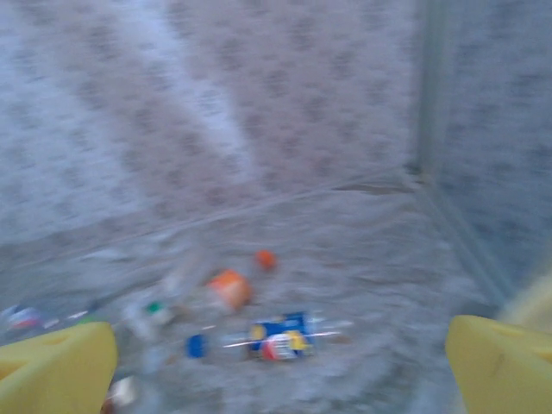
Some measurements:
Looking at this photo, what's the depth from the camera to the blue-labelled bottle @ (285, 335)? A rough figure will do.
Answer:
It's 17 inches away.
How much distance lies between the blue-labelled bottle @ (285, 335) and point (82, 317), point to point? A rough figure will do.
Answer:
I get 14 inches.
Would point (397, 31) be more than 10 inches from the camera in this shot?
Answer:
yes
